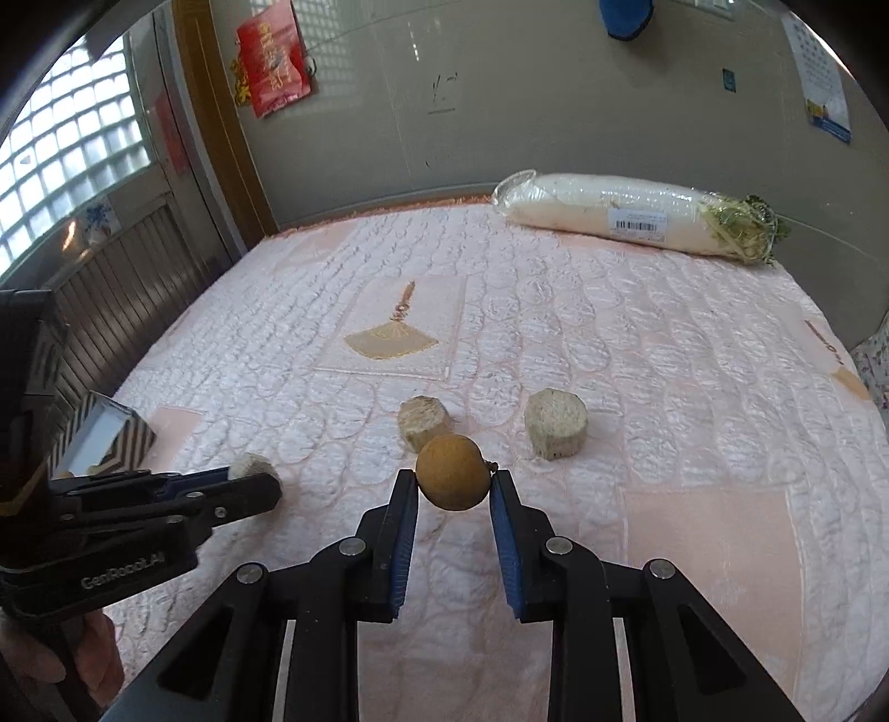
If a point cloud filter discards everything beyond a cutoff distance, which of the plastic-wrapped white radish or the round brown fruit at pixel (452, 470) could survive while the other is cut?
the round brown fruit

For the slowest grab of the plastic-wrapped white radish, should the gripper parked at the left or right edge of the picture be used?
left

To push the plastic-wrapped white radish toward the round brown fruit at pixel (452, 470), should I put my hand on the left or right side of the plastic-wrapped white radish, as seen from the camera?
right

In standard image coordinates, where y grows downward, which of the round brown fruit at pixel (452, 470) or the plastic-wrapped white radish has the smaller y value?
the plastic-wrapped white radish

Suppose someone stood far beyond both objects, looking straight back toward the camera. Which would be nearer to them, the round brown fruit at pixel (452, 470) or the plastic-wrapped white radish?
the plastic-wrapped white radish

